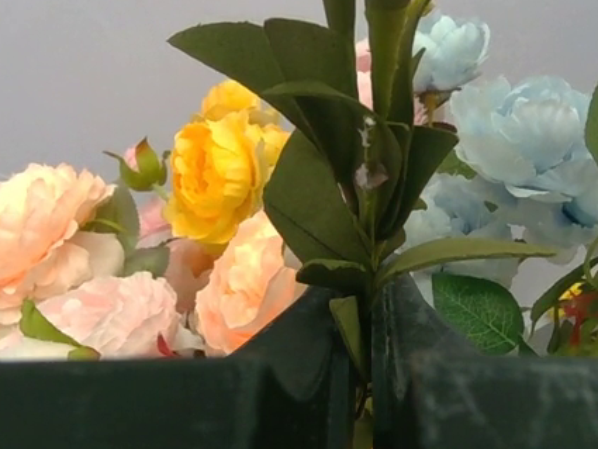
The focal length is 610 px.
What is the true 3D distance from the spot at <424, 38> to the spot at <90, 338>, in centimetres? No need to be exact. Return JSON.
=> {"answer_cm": 22}
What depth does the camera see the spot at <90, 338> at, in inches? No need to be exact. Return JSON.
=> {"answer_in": 8}
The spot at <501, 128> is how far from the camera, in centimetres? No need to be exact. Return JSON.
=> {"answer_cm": 22}
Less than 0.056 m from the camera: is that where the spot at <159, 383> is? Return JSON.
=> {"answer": true}
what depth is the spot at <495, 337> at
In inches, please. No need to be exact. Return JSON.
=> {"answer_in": 9}
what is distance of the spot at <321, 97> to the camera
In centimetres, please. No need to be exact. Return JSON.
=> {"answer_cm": 10}
